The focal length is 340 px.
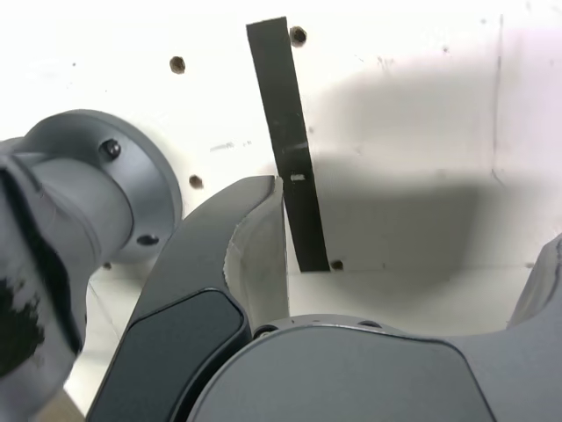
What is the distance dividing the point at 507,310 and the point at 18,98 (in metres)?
0.329

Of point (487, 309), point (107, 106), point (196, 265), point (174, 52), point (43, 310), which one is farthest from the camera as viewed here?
point (487, 309)

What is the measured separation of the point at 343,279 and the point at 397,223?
53 mm

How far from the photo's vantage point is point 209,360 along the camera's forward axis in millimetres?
62

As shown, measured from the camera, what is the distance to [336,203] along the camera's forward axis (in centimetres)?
20.1

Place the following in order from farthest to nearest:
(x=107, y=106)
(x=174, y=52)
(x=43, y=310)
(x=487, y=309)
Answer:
(x=487, y=309) > (x=107, y=106) > (x=174, y=52) > (x=43, y=310)

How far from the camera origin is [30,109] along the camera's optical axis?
206 mm

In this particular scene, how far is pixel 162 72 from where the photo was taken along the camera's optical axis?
0.595 ft

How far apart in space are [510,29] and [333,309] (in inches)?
7.32

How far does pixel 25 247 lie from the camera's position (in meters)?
0.137

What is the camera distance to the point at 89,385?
13.85 inches

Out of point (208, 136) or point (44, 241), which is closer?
point (44, 241)

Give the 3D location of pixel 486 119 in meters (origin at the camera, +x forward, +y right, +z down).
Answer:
(0.164, 0.101, -0.045)

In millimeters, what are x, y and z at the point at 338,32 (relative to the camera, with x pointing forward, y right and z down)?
(158, 28, -83)

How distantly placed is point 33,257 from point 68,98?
0.104 metres

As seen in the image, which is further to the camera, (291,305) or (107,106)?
(291,305)

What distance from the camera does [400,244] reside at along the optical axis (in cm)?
20.6

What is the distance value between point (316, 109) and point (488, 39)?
8.1cm

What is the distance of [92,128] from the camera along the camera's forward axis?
190 mm

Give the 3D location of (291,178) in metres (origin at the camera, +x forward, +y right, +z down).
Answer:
(0.198, 0.007, -0.019)

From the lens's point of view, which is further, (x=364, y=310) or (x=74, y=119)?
(x=364, y=310)

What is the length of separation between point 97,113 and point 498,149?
217 millimetres

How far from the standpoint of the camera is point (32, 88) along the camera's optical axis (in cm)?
19.9
